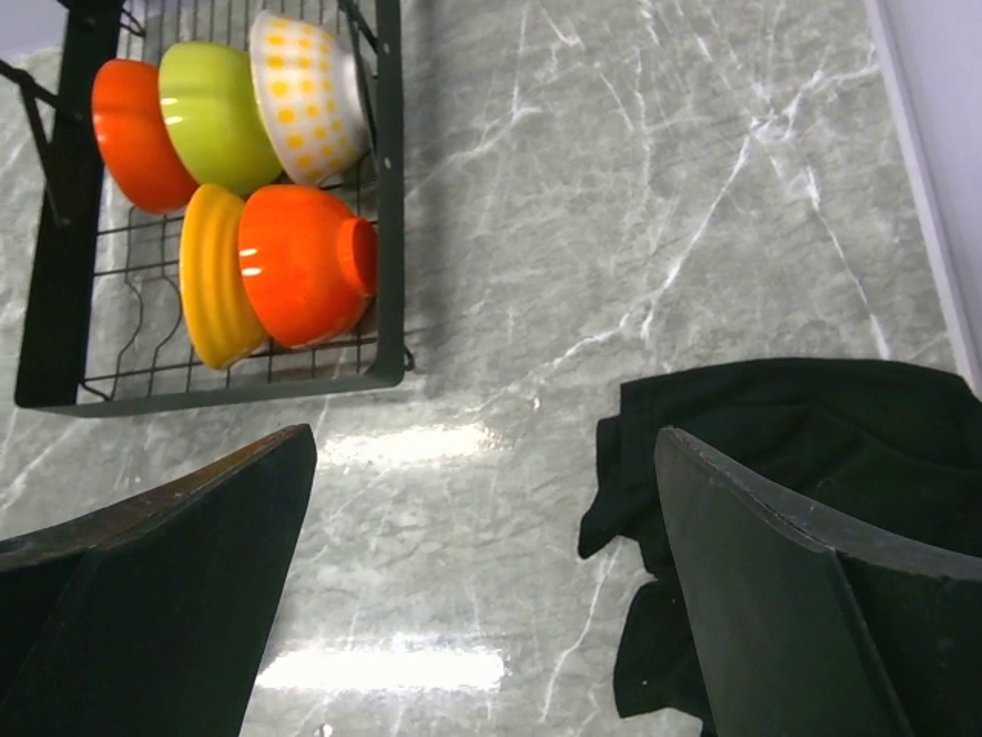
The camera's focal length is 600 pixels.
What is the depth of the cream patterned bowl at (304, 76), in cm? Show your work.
Physical size ≈ 6.5 cm
Edge pixels: (258, 103), (356, 85)
Size in the image = √((356 − 258)² + (103 − 85)²) = 100 px
Distance from the camera = focal length × physical size ÷ size in the image = 600 × 6.5 ÷ 100 = 39.0 cm
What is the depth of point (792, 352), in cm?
38.7
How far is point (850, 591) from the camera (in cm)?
6.7
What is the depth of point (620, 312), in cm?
41.9
